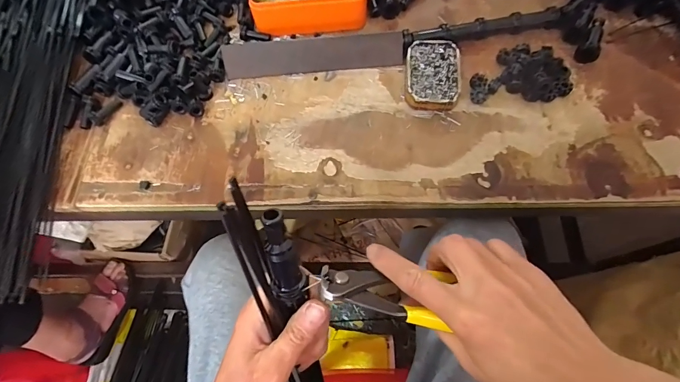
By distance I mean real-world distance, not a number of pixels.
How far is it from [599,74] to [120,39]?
0.592 meters

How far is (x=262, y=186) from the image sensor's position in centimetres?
37.8

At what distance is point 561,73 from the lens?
0.398 m

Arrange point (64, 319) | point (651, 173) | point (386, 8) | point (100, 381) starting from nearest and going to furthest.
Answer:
1. point (651, 173)
2. point (386, 8)
3. point (64, 319)
4. point (100, 381)

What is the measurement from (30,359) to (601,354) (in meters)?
1.013

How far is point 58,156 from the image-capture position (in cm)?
39.3

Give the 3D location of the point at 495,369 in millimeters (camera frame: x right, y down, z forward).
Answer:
(93, 106, 206)

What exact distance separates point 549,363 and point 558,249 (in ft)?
2.808

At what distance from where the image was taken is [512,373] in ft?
0.660

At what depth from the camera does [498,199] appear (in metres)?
0.362

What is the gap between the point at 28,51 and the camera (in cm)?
41.6

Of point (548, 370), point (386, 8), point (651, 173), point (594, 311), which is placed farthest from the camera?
point (594, 311)

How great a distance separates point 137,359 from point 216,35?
923mm

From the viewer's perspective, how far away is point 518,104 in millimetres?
402

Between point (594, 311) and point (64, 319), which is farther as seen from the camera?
point (64, 319)

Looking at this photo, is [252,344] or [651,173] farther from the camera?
[651,173]

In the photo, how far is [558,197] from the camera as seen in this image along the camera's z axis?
0.359m

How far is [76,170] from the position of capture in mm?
391

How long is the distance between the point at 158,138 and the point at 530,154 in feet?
1.375

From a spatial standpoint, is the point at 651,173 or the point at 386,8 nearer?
the point at 651,173

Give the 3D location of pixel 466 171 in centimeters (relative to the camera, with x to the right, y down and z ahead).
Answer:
(13.7, -2.1, 37.6)

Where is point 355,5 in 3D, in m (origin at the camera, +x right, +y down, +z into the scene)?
(0.019, -0.229, 0.427)

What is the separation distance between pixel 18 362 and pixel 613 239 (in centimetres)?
129.1
